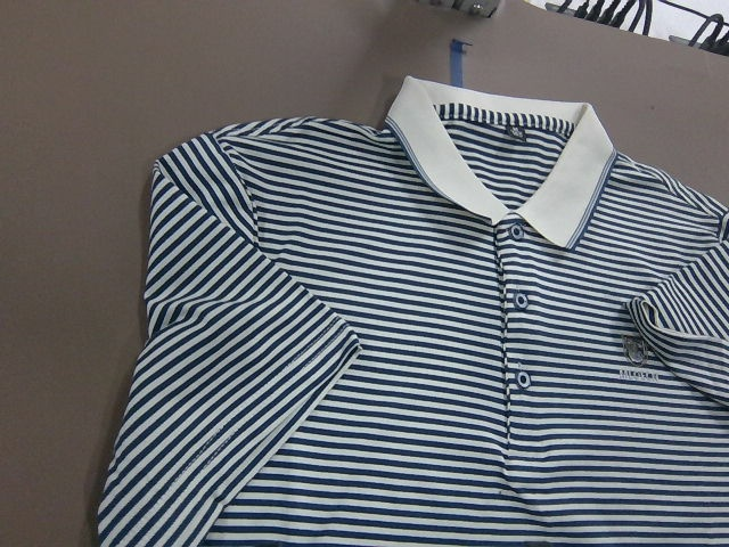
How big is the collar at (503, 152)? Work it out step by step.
Actual size ≈ 18.0 cm
Endpoints: (387, 116), (602, 184)
Size in the image = √((602 - 387)² + (184 - 116)²) = 225 px
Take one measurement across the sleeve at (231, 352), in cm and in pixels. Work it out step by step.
Actual size ≈ 10.9 cm
Endpoints: (148, 339), (344, 371)
Size in the image = √((344 - 148)² + (371 - 339)²) = 199 px
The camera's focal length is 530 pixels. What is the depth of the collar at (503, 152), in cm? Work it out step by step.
Depth = focal length × actual size / size in the image = 530 × 18.0 / 225 = 42.4 cm
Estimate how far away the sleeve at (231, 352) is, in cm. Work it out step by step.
Depth = focal length × actual size / size in the image = 530 × 10.9 / 199 = 29.0 cm
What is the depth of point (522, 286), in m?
0.36
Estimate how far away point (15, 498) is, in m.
0.25
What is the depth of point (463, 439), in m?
0.31
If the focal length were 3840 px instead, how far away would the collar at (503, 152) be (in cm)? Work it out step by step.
Depth = focal length × actual size / size in the image = 3840 × 18.0 / 225 = 307.2 cm
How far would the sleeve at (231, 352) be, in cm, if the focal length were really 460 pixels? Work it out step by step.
Depth = focal length × actual size / size in the image = 460 × 10.9 / 199 = 25.2 cm
